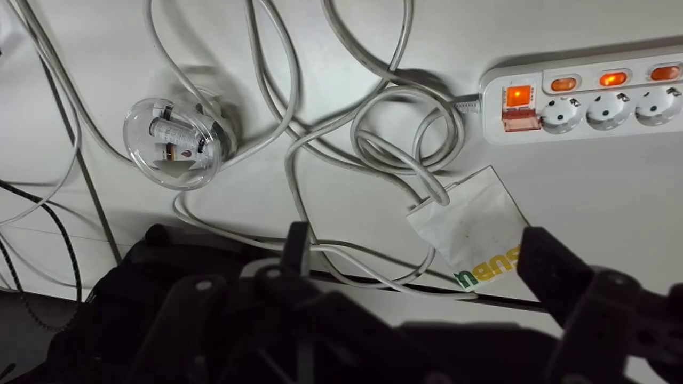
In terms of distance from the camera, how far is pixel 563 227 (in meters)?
0.507

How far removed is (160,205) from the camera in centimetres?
61.4

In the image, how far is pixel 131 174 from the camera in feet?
1.940

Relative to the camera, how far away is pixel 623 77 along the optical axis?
37.0 cm

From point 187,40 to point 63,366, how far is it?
0.405m

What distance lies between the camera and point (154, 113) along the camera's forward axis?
0.478m

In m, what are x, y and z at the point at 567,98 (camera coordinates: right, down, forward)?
(0.228, -0.097, 0.399)

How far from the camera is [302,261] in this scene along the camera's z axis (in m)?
0.129

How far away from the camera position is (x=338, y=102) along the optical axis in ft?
1.550

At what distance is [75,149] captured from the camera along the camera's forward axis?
57.9cm

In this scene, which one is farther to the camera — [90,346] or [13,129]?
[13,129]

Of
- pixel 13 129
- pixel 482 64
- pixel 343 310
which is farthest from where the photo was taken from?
pixel 13 129

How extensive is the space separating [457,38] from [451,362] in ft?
1.310

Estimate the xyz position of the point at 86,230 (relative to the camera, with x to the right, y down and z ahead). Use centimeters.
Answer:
(-44.4, 6.4, 67.6)

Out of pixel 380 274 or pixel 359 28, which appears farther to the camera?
pixel 380 274

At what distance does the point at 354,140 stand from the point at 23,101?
18.80 inches

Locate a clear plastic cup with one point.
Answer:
(141, 125)

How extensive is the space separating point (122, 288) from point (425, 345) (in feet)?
1.830
